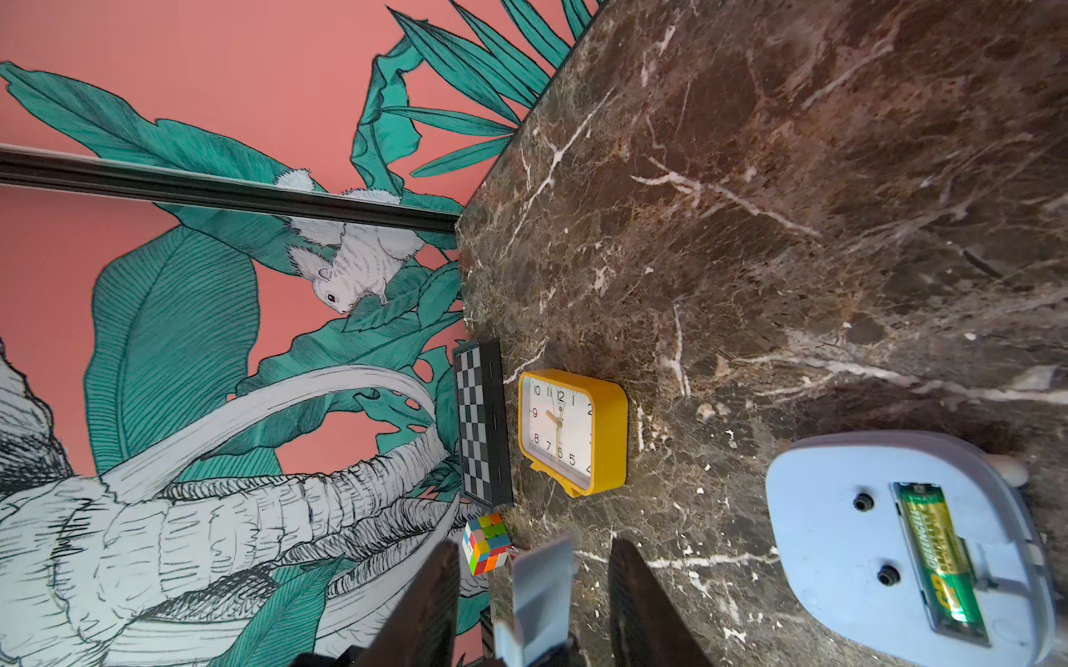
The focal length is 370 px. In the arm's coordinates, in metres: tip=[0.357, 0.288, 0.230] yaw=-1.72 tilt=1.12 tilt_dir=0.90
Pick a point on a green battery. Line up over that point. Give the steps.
Green battery: at (939, 560)
Where the gripper would land: (852, 459)
Offset right in the image ≈ 0.028 m
Offset up in the image ≈ -0.033 m
Image right, in the arm's axes = (cos(yaw), sin(yaw)) = (cos(-1.72), sin(-1.72)) = (-0.149, -0.989)
Image up, in the arm's axes = (-sin(yaw), cos(yaw)) = (0.989, -0.149)
Move = offset right · image right + offset up · image up = 0.028 · (-0.149, -0.989) + (-0.033) · (0.989, -0.149) = (-0.037, -0.023) m
Target = tip + move = (0.357, 0.288) + (-0.037, -0.023) = (0.320, 0.265) m
Distance to move = √((-0.037)² + (-0.023)²) = 0.044 m
Lined up to begin with (within 0.02 m)? 0.044 ≥ 0.02, so no
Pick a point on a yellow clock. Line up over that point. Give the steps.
Yellow clock: at (572, 429)
Where the gripper would land: (852, 459)
Offset right in the image ≈ -0.239 m
Offset up in the image ≈ -0.033 m, after correcting for the viewing angle (in raw pixels, the point is above the landing spot)
Image right, in the arm's axes = (cos(yaw), sin(yaw)) = (cos(-1.72), sin(-1.72)) = (-0.149, -0.989)
Image up, in the arm's axes = (-sin(yaw), cos(yaw)) = (0.989, -0.149)
Move = offset right · image right + offset up · image up = -0.239 · (-0.149, -0.989) + (-0.033) · (0.989, -0.149) = (0.003, 0.241) m
Target = tip + move = (0.357, 0.288) + (0.003, 0.241) = (0.360, 0.529) m
Distance to move = √(0.003² + 0.241²) = 0.241 m
Lined up to begin with (within 0.02 m)? 0.241 ≥ 0.02, so no
